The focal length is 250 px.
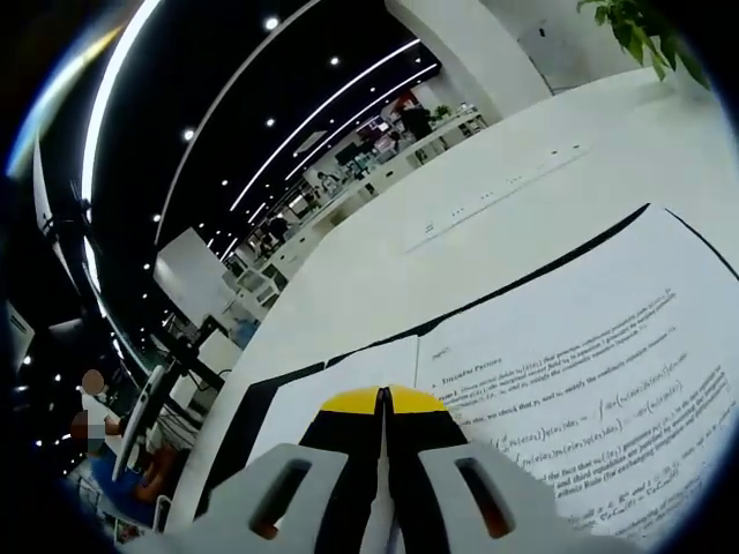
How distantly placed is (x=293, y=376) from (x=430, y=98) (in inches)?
274.44

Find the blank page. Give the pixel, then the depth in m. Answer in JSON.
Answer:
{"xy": [346, 375], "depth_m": 0.184}

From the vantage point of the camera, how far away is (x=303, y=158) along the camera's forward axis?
17.728ft

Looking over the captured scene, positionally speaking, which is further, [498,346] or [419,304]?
[419,304]

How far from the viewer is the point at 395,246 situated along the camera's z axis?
351 millimetres

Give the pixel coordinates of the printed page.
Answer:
(601, 381)

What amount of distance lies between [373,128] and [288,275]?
11.370ft

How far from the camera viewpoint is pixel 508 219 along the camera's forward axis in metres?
0.21

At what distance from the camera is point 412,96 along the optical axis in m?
4.98

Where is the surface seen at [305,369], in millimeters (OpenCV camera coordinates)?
(-81, 95, 247)

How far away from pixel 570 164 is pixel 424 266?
0.22 meters

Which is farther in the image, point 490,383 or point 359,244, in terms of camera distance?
point 359,244

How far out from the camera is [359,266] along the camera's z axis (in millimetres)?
389

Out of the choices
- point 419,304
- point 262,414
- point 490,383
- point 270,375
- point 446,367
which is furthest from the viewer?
point 270,375

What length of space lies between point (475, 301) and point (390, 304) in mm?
94

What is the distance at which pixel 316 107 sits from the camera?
3.81 m

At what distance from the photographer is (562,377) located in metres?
0.07

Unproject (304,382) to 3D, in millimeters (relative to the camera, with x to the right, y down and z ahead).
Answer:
(-76, 100, 223)

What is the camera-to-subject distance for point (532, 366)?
8.9cm
